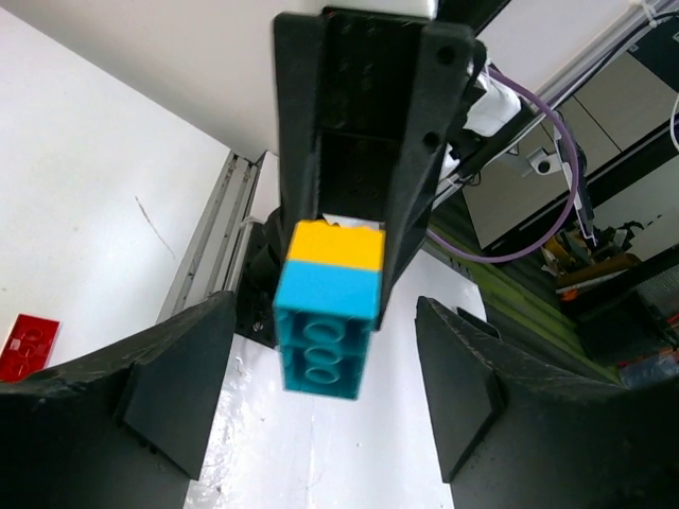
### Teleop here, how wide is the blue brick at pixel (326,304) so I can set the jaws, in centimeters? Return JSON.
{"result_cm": 3.1}

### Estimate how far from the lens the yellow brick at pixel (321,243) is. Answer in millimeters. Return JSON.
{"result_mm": 150}

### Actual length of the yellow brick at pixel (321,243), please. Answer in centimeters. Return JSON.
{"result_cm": 3.3}

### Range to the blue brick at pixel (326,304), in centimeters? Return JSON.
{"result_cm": 13.2}

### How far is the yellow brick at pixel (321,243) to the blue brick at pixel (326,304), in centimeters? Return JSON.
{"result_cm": 2.7}

